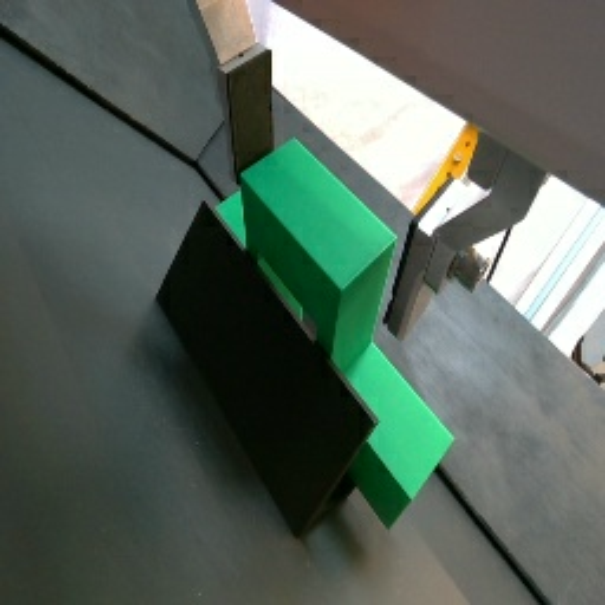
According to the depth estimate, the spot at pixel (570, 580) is three hundred two millimetres from the camera.
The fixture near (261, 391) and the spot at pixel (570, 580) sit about three hundred twelve millimetres from each other.
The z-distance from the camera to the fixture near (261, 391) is one hundred sixty-three millimetres.
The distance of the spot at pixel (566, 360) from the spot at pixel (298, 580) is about four hundred three millimetres.
